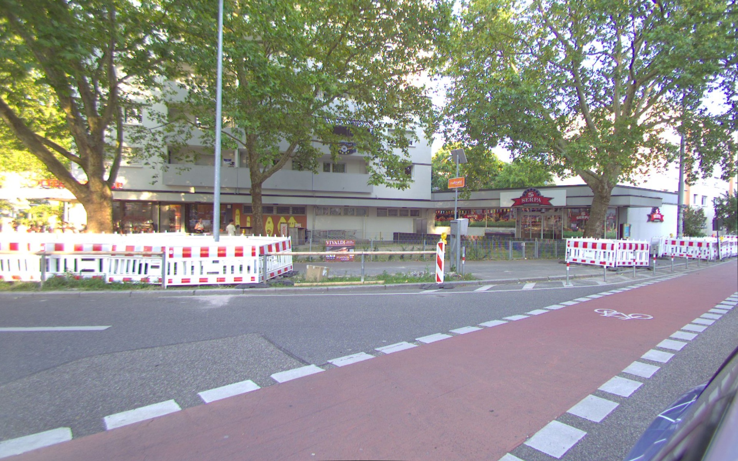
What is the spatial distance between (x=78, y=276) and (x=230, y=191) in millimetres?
19282

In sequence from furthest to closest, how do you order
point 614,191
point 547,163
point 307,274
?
point 547,163 > point 614,191 > point 307,274

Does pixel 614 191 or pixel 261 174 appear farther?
pixel 614 191

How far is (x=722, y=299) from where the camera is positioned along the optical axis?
824cm

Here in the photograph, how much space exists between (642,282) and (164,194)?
25433 millimetres

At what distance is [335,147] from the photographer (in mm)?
25227

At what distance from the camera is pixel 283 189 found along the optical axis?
94.6 feet

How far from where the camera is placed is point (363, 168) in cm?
3183

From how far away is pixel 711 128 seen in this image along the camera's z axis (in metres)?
20.5

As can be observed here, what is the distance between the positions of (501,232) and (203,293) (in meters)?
23.8

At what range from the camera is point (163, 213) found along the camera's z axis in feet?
87.1

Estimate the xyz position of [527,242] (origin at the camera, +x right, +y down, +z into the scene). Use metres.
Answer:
(7.78, 0.76, 18.19)

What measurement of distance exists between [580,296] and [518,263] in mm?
7003

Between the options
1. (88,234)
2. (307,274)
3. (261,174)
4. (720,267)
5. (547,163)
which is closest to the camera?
(307,274)

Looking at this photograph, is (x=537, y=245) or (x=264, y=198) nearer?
(x=537, y=245)

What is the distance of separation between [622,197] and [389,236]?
16.0 meters

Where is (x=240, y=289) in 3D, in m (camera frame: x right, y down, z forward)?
(-2.86, 1.41, 8.83)

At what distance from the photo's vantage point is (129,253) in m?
9.10

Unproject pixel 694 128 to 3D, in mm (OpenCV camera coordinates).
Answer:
(19845, -5640, 22888)

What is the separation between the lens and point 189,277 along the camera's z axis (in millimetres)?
9054

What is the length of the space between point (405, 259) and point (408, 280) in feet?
18.1

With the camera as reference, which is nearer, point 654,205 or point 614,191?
point 614,191

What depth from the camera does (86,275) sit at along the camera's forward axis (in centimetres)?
905
